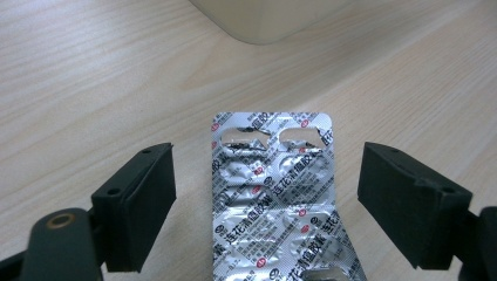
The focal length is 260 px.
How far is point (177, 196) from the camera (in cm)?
12.1
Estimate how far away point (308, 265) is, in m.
0.10
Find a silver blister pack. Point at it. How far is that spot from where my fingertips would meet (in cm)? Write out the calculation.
Where the fingertips would meet: pixel (270, 157), depth ≈ 11.4 cm
Silver blister pack: pixel (281, 241), depth ≈ 10.4 cm
Ahead = object depth - fingertip depth = 10.4 - 11.4 = -1.0 cm
Right of the fingertips ≈ 0.4 cm
Down from the fingertips ≈ 3.4 cm
Distance = sqrt(ahead^2 + right^2 + down^2) = sqrt((-1.0)^2 + 0.4^2 + 3.4^2) = 3.6 cm
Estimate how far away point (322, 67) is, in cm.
17.3
